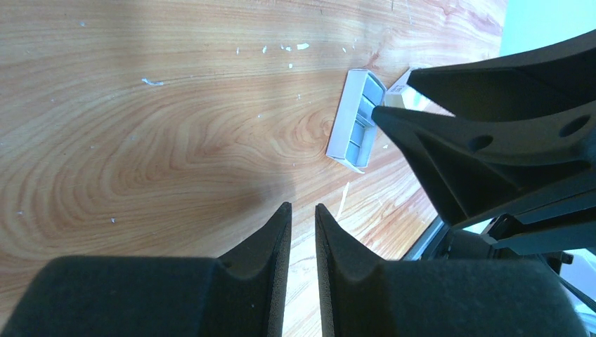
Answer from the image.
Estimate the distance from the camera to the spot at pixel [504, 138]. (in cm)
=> 10.7
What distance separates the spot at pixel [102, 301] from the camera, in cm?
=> 3.1
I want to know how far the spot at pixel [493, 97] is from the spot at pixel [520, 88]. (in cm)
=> 1.4
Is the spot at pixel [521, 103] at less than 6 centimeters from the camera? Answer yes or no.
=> no
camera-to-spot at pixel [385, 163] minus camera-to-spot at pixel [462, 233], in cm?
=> -19.0
